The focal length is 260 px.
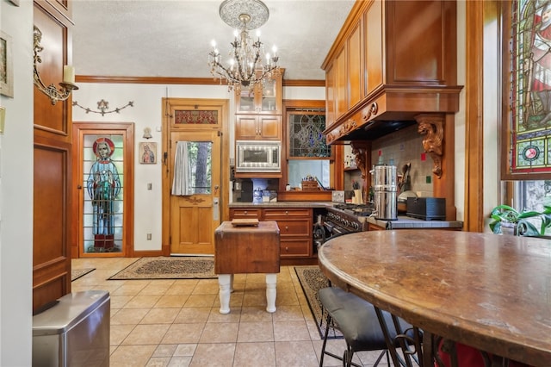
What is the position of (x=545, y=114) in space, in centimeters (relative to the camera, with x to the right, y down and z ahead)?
(164, -42, 157)

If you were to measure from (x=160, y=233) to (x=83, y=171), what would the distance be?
5.32 ft

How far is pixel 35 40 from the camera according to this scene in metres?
1.30

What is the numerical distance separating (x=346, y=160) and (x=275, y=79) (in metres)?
1.75

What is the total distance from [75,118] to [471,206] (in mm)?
5470

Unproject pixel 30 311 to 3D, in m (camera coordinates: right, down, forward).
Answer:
(-0.97, 0.51, 1.02)

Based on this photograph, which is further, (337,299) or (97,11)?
(97,11)

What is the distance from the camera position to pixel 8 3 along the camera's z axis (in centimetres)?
97

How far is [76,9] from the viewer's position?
2662mm

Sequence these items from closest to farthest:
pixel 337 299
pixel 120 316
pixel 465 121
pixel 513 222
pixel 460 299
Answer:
pixel 460 299 → pixel 337 299 → pixel 513 222 → pixel 465 121 → pixel 120 316

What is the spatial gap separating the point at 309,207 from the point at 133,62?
3.36 meters

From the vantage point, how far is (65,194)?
61.2 inches

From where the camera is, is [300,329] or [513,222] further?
[300,329]

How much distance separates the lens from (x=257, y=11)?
8.49 ft

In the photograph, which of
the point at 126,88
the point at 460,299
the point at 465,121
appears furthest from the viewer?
the point at 126,88

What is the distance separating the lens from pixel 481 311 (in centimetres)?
50

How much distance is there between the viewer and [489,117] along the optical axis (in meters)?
1.84

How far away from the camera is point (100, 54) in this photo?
3588mm

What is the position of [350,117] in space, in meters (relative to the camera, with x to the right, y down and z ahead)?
(0.82, -0.71, 2.79)

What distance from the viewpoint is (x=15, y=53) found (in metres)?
0.98

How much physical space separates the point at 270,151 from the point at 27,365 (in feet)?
11.1

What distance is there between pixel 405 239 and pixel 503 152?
129 cm

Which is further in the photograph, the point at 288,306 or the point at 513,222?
the point at 288,306
